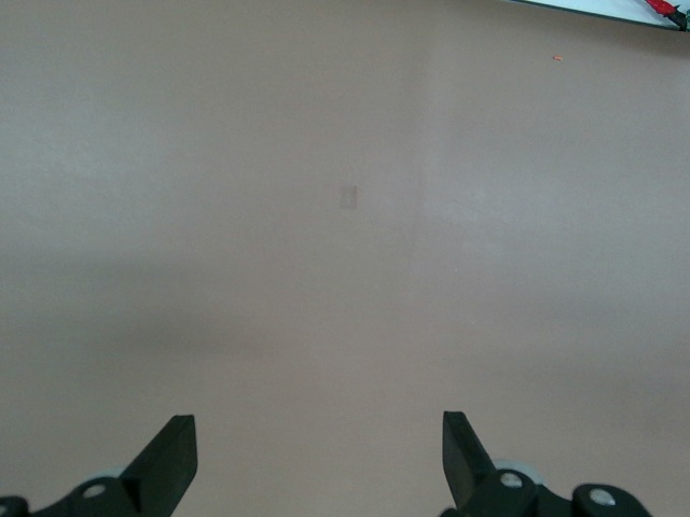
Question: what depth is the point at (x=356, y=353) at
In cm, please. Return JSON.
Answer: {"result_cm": 57}

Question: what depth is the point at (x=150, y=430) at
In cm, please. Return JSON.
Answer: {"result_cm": 56}

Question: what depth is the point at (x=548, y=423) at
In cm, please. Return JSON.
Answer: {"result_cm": 61}

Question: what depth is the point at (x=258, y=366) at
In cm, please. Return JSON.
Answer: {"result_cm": 56}

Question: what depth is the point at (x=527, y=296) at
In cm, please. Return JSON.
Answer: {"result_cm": 59}

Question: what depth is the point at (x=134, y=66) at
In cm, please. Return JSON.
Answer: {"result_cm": 51}

